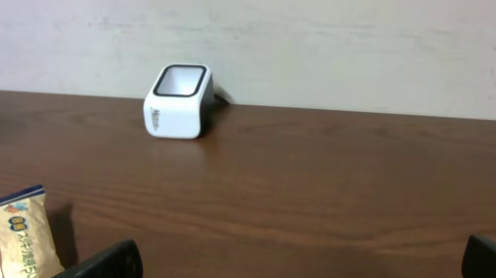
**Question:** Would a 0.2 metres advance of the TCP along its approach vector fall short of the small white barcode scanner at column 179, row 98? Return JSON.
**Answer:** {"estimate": true}

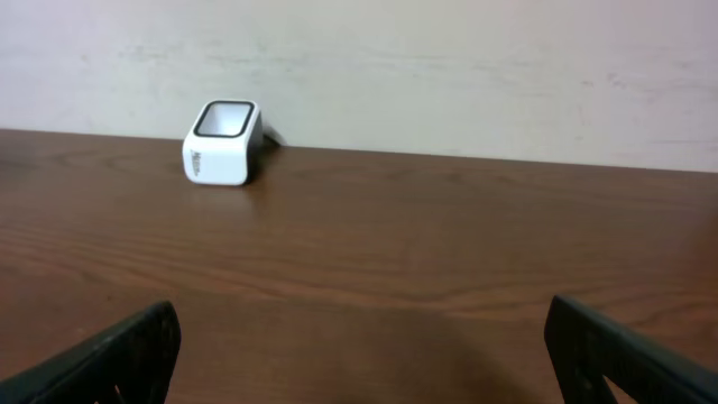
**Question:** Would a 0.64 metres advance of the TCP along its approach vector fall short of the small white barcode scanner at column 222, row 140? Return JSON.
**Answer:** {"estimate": false}

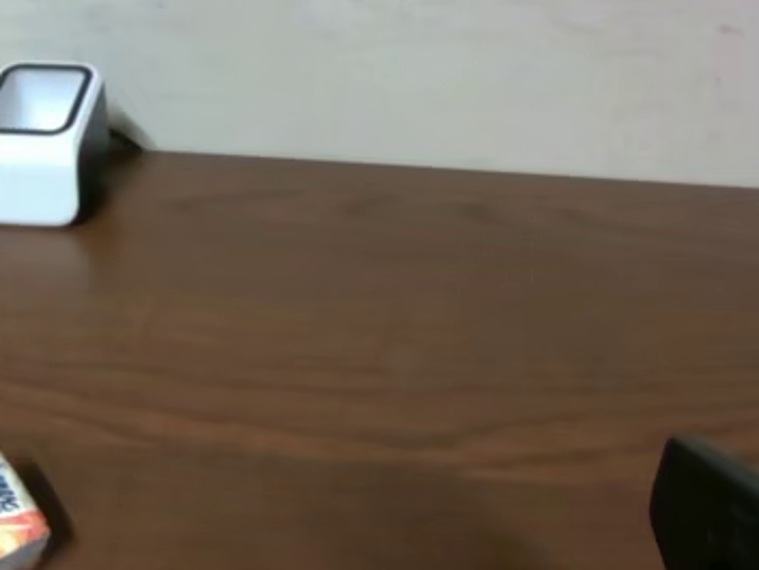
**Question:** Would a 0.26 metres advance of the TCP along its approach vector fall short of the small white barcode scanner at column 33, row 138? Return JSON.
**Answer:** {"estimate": true}

